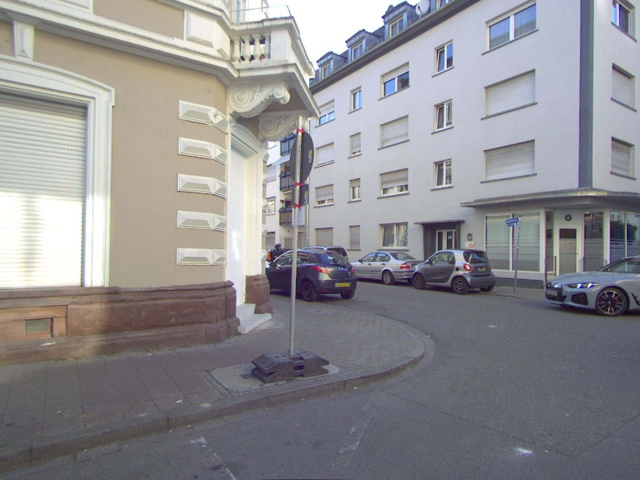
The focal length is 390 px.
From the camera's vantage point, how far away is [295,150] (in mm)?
4634

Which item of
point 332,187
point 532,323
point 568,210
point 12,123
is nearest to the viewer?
point 12,123

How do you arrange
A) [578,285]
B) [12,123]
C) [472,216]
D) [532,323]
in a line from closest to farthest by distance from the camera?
[12,123]
[532,323]
[578,285]
[472,216]

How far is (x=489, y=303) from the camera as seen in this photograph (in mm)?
10602

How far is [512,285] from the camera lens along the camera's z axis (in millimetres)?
15549

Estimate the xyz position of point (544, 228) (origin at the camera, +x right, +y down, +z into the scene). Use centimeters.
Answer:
(939, -47, 1689)

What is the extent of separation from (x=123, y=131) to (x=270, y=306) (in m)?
4.64

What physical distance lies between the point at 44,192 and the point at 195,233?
2.04 m

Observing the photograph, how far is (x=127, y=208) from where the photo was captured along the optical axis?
5.49 meters

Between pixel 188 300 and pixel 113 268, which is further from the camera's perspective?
pixel 188 300

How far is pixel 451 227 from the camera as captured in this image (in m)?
19.4

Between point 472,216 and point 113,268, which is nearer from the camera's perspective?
point 113,268

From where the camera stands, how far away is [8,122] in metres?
4.95

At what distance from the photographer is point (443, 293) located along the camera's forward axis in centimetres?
1285

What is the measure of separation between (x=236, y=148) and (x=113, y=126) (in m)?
2.79

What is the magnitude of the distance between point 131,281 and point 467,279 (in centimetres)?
1132

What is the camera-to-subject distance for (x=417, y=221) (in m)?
20.4

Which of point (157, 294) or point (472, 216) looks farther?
point (472, 216)

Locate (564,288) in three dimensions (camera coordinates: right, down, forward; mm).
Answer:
(6156, 1184, 10149)

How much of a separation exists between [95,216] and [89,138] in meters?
1.02

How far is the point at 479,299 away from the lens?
11.5 m

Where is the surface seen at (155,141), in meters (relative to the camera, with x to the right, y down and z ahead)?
(-2.40, -1.38, 5.67)

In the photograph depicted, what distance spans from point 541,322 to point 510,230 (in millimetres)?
9157
